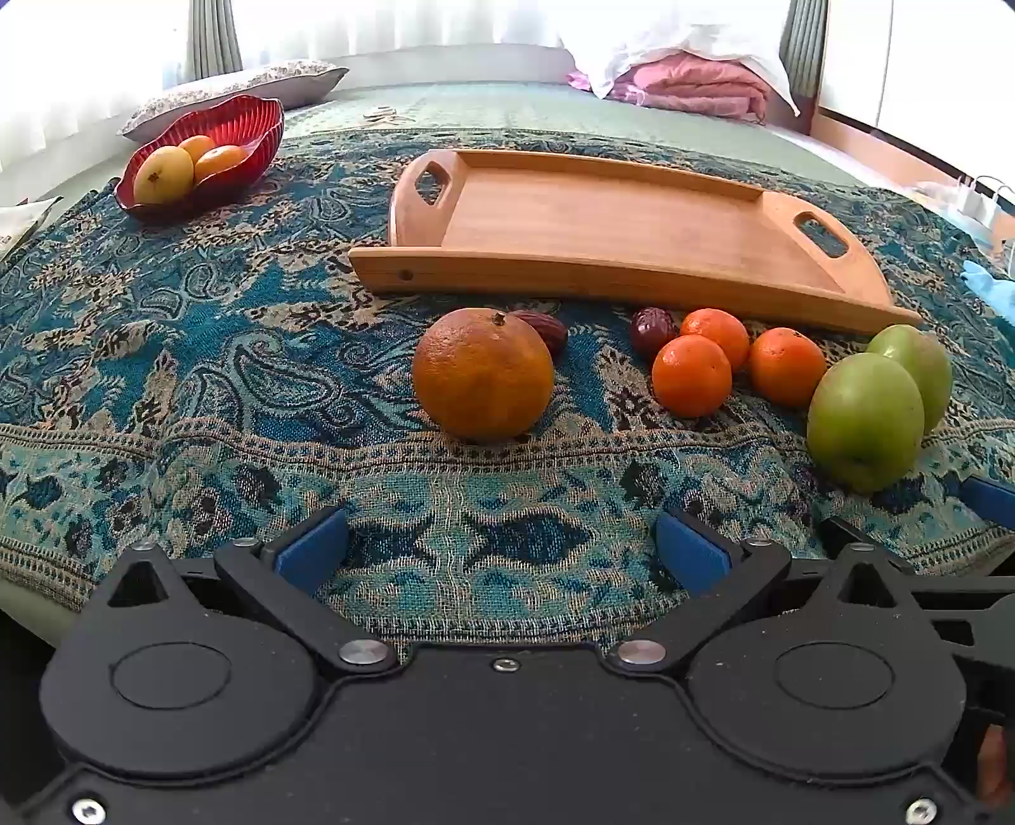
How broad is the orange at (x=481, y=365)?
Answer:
approx. 5.0 centimeters
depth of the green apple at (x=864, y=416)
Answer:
approx. 14.2 centimeters
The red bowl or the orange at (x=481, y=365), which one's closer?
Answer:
the orange
